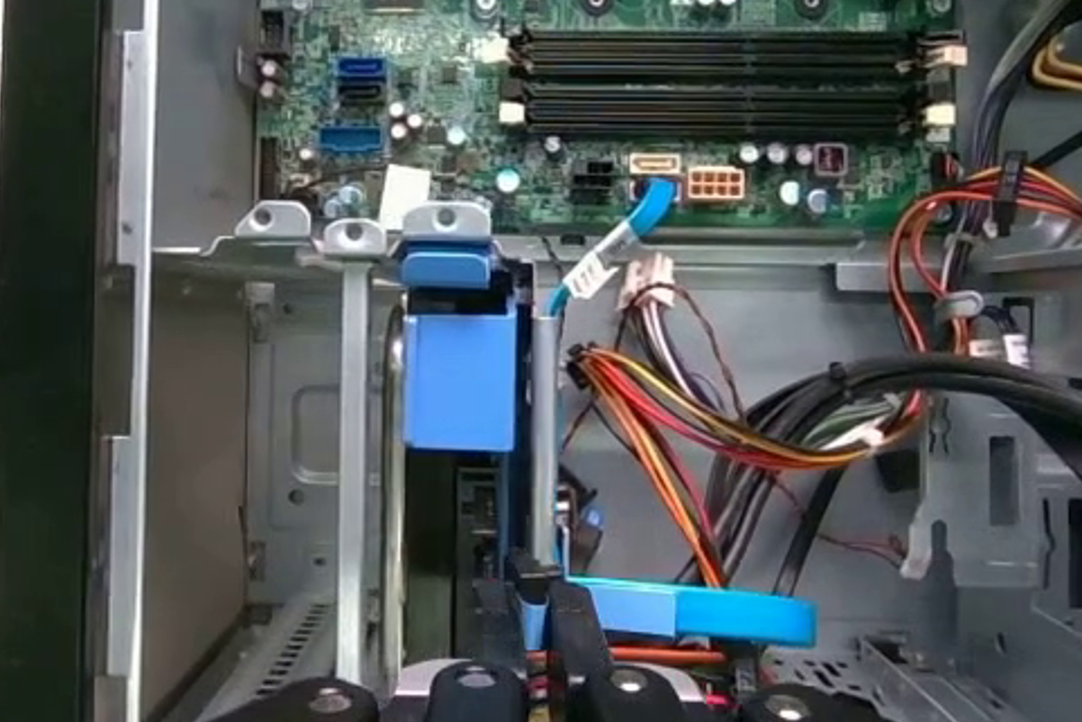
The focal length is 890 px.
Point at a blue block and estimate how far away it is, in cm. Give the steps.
Pixel: (462, 394)
Edges: (462, 316), (462, 450)
Size in the image = 450 − 316 = 134 px
Real size ≈ 2.6 cm
Distance from the camera = focal length × real size / size in the image = 890 × 2.6 / 134 = 17.3 cm
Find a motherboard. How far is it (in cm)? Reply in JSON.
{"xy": [541, 3], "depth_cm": 31.9}
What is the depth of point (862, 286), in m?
0.314
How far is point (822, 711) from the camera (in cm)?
10.7
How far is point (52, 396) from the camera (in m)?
0.162
